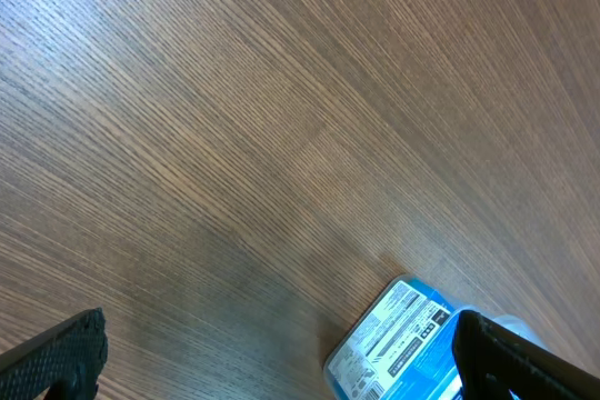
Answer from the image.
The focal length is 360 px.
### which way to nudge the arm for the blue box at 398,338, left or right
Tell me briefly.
To grasp the blue box at 398,338, the jaws have to slide right.

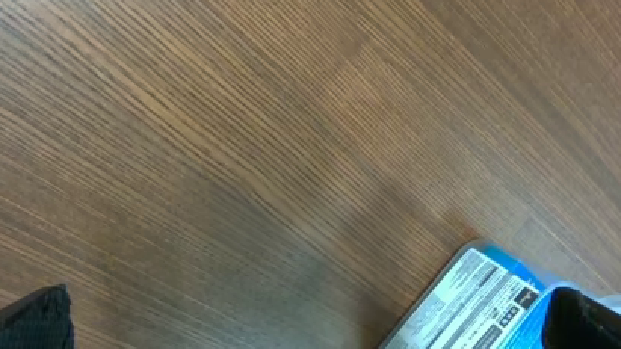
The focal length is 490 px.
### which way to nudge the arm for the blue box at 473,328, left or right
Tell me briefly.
To grasp the blue box at 473,328, the jaws have to slide right.

